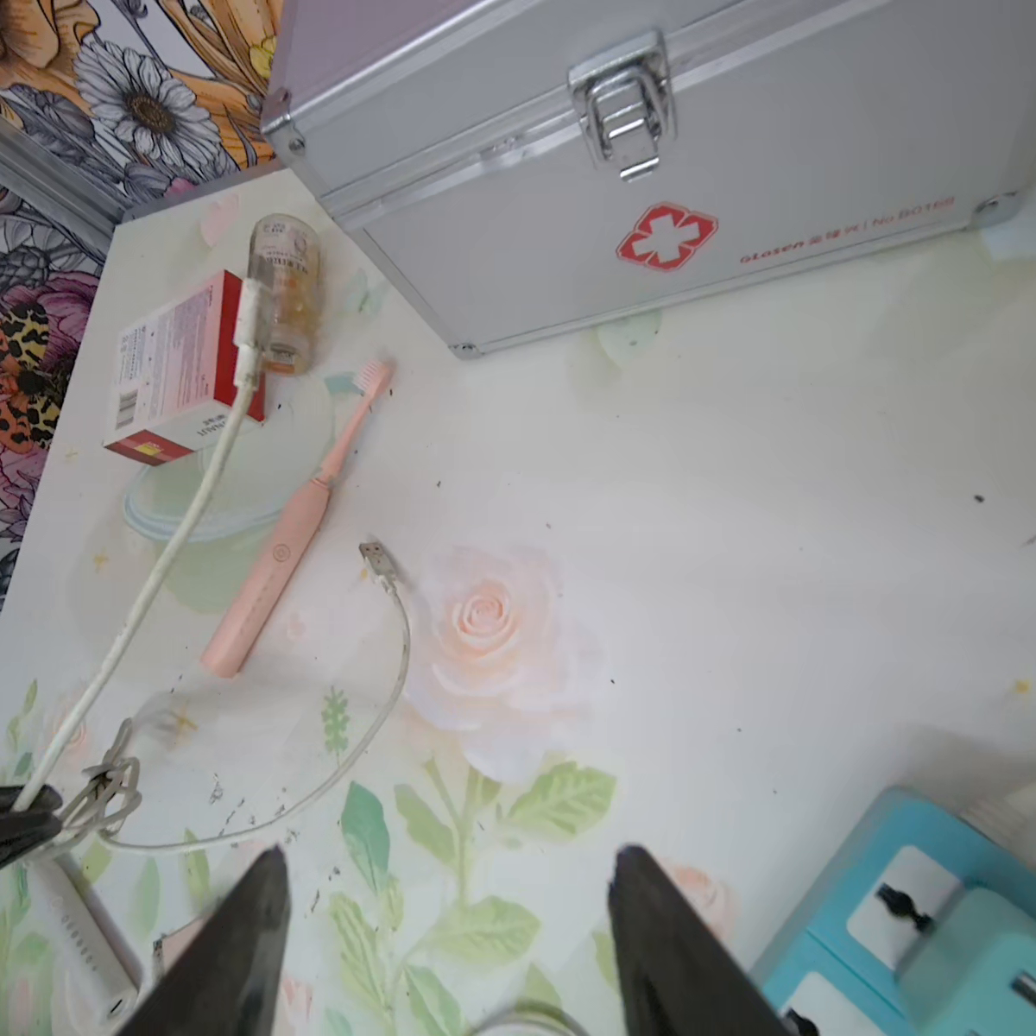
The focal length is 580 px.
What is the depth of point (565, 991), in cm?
25.8
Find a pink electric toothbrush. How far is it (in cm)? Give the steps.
Location: (302, 515)
Edges: (214, 673), (387, 364)
Size in the image = sqrt((387 - 214)^2 + (673 - 364)^2) = 354 px
Actual size: about 22.3 cm
Distance from the camera = focal length * actual size / size in the image = 580 * 22.3 / 354 = 36.5 cm
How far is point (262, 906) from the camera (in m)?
0.079
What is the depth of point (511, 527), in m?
0.320
